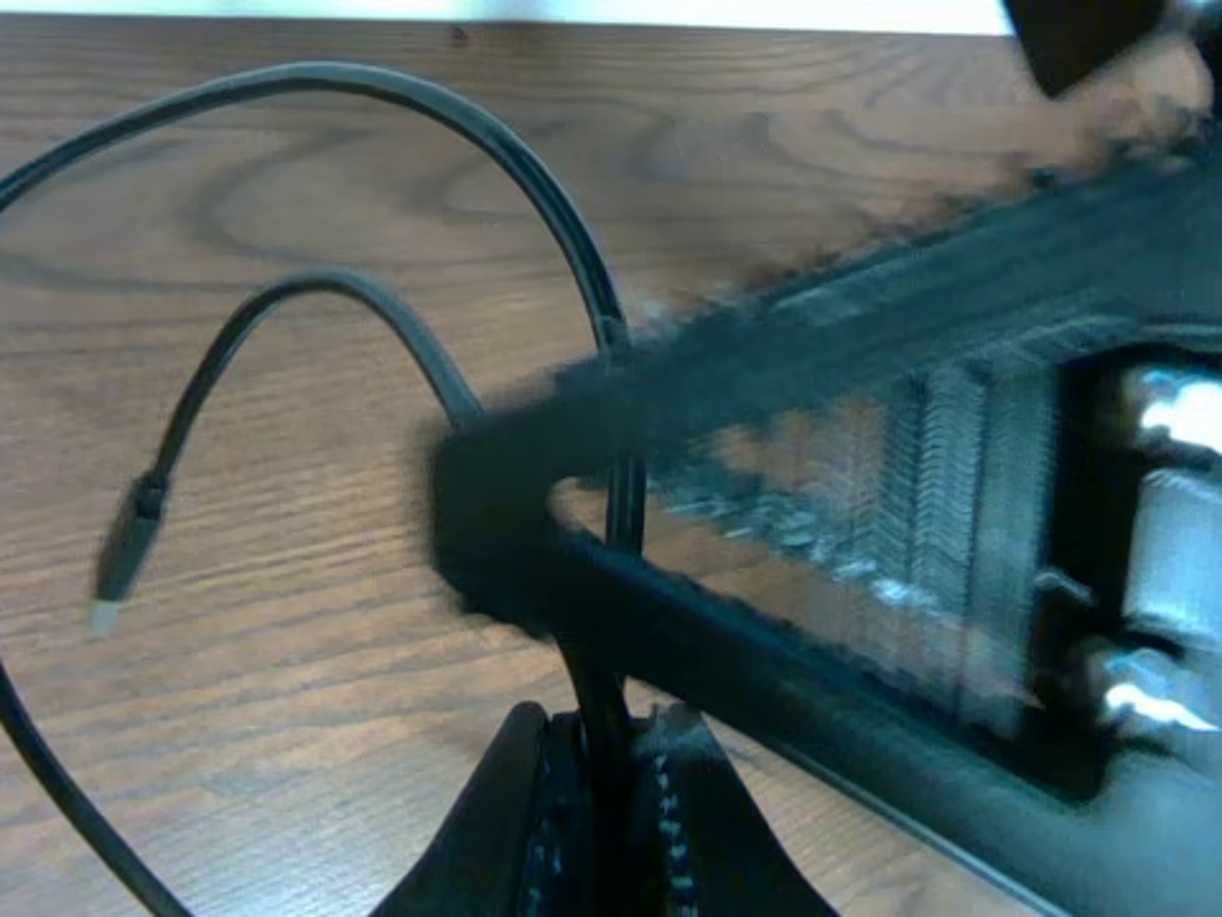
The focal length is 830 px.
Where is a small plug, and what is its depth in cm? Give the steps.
Pixel: (128, 543)
Opposite edges: (92, 621), (158, 478)
Apparent size = √((158 - 92)² + (621 - 478)²) = 157 px
Real size ≈ 6.1 cm
Depth = focal length × real size / apparent size = 830 × 6.1 / 157 = 32.2 cm
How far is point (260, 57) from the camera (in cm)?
40.1
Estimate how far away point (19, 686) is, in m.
0.30
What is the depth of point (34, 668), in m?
0.31
